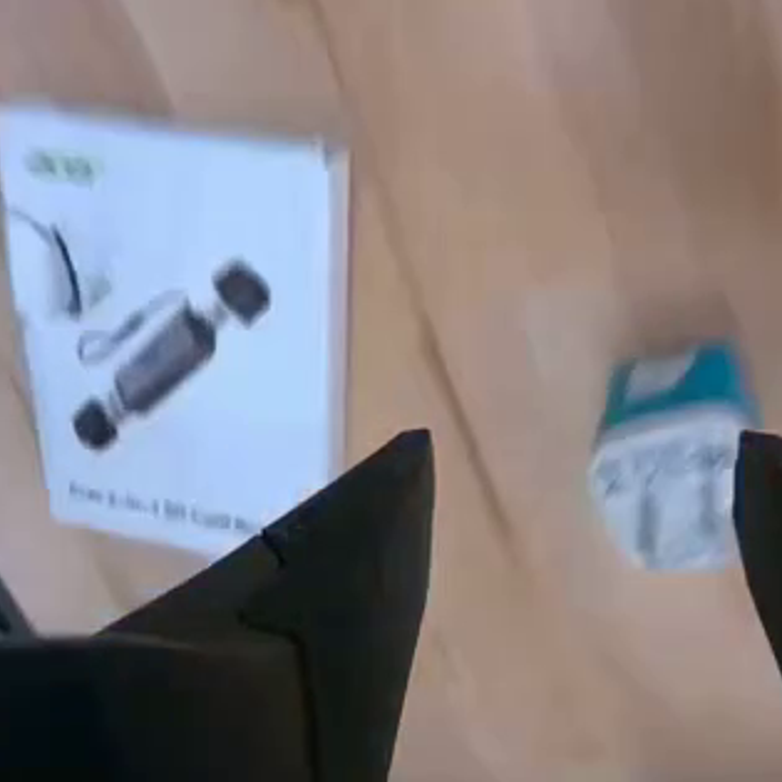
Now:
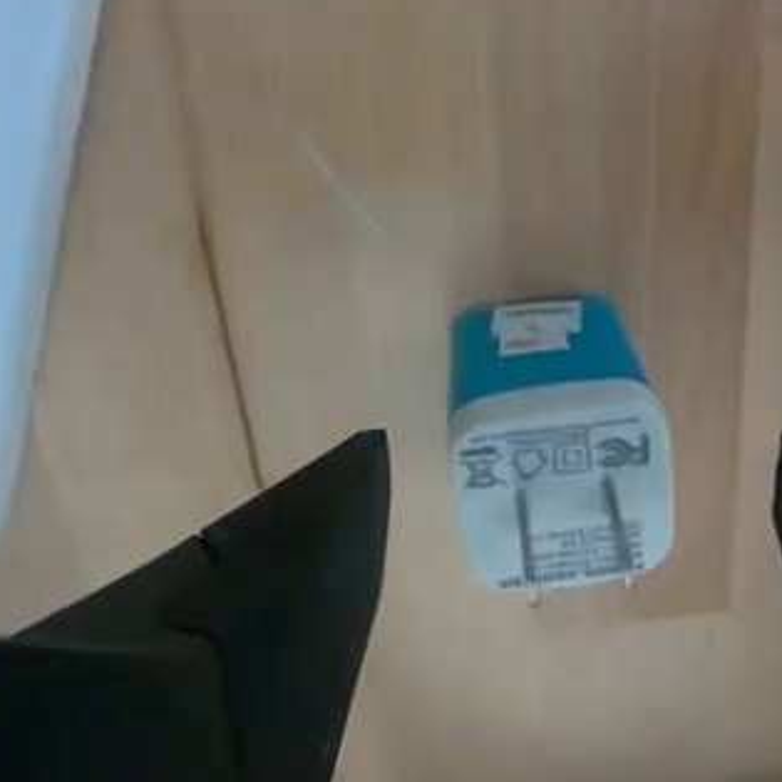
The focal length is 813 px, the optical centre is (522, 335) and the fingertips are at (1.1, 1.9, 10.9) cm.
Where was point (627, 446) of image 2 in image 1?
[712, 453]
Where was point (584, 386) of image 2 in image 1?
[677, 409]
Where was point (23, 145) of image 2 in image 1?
[318, 307]
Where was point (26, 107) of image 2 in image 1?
[316, 285]
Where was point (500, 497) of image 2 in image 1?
[631, 500]
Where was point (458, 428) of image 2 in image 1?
[595, 451]
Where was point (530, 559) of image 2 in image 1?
[658, 544]
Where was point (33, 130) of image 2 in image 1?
[322, 297]
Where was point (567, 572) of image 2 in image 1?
[691, 555]
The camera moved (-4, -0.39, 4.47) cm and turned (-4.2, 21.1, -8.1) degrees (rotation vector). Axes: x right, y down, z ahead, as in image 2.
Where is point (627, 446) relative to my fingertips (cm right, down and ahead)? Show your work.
Same point in image 1: (712, 453)
Lens distortion: small
With the camera's turn undone = (712, 453) rotated by (4.2, -21.1, 8.1) degrees = (395, 395)
Disparity in x = 395 − 627 = -232 px
Pixels from centre = 395 − 522 = -127 px
Depth = (focal length × move right − pixels from centre × move ahead) / disparity = (813 × (-4) − (-127) × 4.47) / (-232) = (-3252 − (-567.69)) / (-232) = -2684.31 / (-232) = 11.6 cm
Right of the camera = (x − centre x) × depth / focal length = (627 − 522) × 11.6 / 813 = 1.5 cm
Down from the camera = (y − centre y) × depth / focal length = (446 − 335) × 11.6 / 813 = 1.6 cm
Offset = (right, down, depth) − fingertips = (1.5, 1.6, 11.6) − (1.1, 1.9, 10.9) = (0.4, -0.3, 0.7) cm
Would closing now pinch that exact spot? maybe
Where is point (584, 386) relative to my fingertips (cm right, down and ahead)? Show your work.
Same point in image 1: (677, 409)
Lens distortion: small
With the camera's turn undone = (677, 409) rotated by (4.2, -21.1, 8.1) degrees = (367, 348)
Disparity in x = 367 − 584 = -217 px
Pixels from centre = 367 − 522 = -155 px
Depth = (focal length × move right − pixels from centre × move ahead) / disparity = (813 × (-4) − (-155) × 4.47) / (-217) = (-3252 − (-692.85)) / (-217) = -2559.15 / (-217) = 11.8 cm
Right of the camera = (x − centre x) × depth / focal length = (584 − 522) × 11.8 / 813 = 0.9 cm
Down from the camera = (y − centre y) × depth / focal length = (386 − 335) × 11.8 / 813 = 0.7 cm
Offset = (right, down, depth) − fingertips = (0.9, 0.7, 11.8) − (1.1, 1.9, 10.9) = (-0.2, -1.2, 0.9) cm
Would closing now pinch that exact spot? maybe
